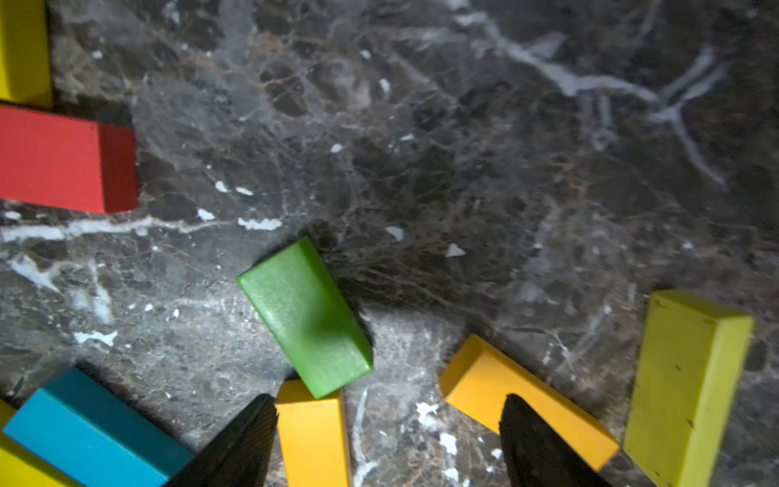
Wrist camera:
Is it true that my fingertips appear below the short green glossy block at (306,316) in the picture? Yes.
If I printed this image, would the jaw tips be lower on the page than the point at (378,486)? No.
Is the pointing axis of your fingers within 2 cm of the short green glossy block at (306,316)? no
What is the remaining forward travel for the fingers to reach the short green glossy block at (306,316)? Close to 25 mm.
